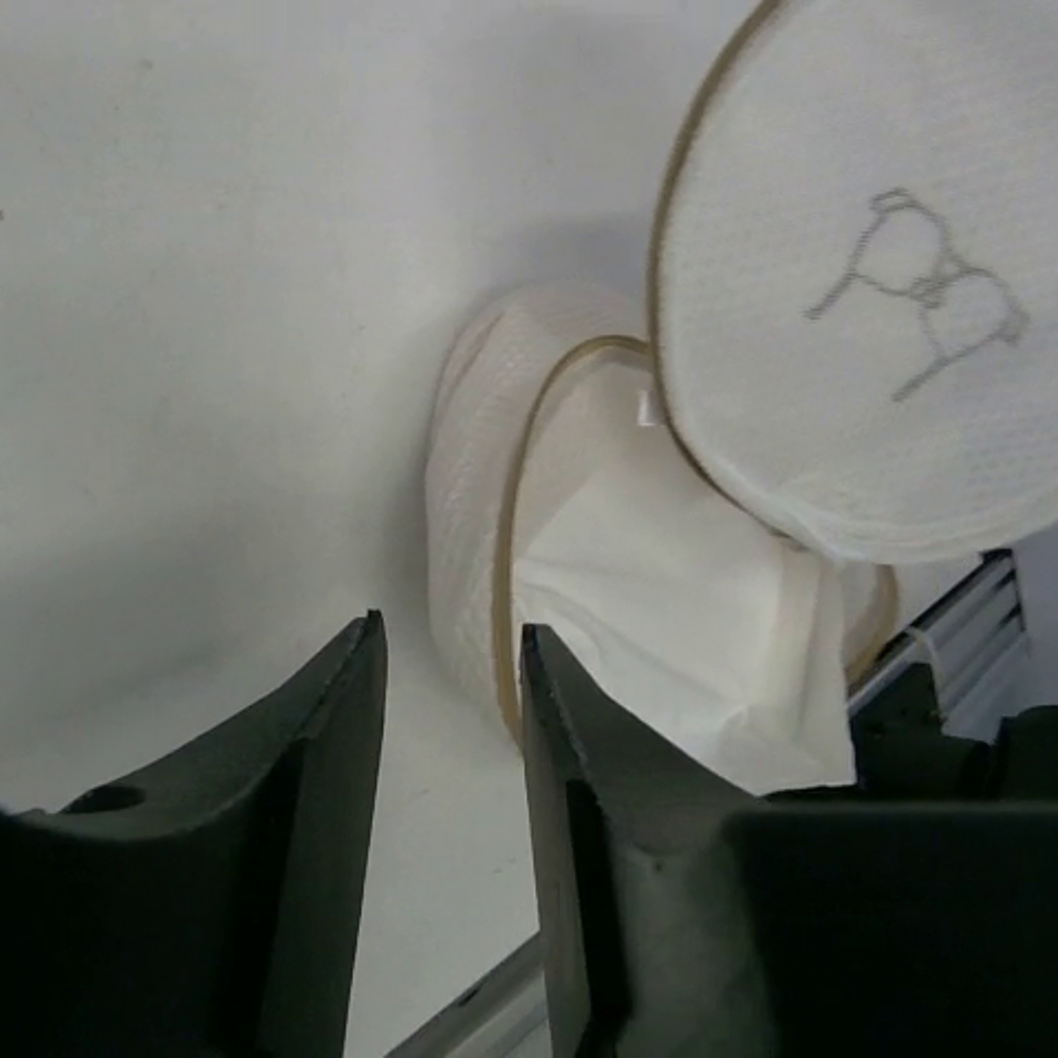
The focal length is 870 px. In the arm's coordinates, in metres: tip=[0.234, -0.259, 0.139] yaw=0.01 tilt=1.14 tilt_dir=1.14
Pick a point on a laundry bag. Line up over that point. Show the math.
Laundry bag: pixel (909, 342)
Where the gripper would land: (163, 621)
Offset right in the picture: about 0.144 m
Offset up in the picture: about 0.079 m
Picture right, in the arm's axes = (cos(yaw), sin(yaw)) = (cos(0.01), sin(0.01)) = (1.000, 0.010)
Picture up, in the arm's axes = (-sin(yaw), cos(yaw)) = (-0.010, 1.000)
Move = offset right * picture right + offset up * picture up = 0.144 * (1.000, 0.010) + 0.079 * (-0.010, 1.000) = (0.143, 0.080) m
New position = tip + move = (0.234, -0.259) + (0.143, 0.080) = (0.377, -0.179) m
Distance to move = sqrt(0.143^2 + 0.080^2) = 0.164 m
Lined up to begin with (within 0.02 m)? 0.164 >= 0.02, so no
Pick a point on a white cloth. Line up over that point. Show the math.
White cloth: pixel (926, 243)
Where the gripper would land: (163, 621)
Offset right in the picture: about 0.134 m
Offset up in the picture: about 0.101 m
Picture right, in the arm's axes = (cos(yaw), sin(yaw)) = (cos(0.01), sin(0.01)) = (1.000, 0.010)
Picture up, in the arm's axes = (-sin(yaw), cos(yaw)) = (-0.010, 1.000)
Move = offset right * picture right + offset up * picture up = 0.134 * (1.000, 0.010) + 0.101 * (-0.010, 1.000) = (0.133, 0.102) m
New position = tip + move = (0.234, -0.259) + (0.133, 0.102) = (0.367, -0.157) m
Distance to move = sqrt(0.133^2 + 0.102^2) = 0.168 m
Lined up to begin with (within 0.02 m)? 0.168 >= 0.02, so no
